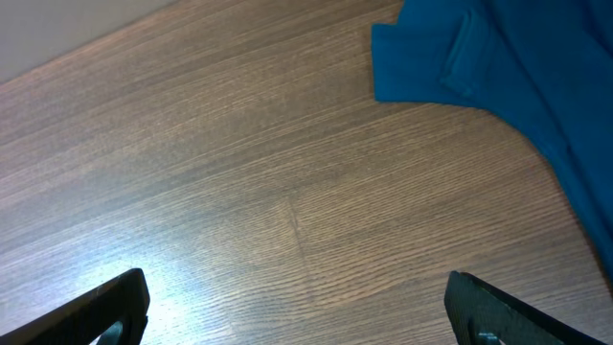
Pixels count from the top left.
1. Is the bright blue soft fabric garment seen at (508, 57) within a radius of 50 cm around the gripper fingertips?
Yes
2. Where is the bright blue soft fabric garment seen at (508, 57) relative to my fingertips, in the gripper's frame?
17.8 cm to the right, 5.1 cm up and 21.7 cm forward
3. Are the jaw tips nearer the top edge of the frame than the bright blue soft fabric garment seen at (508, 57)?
No
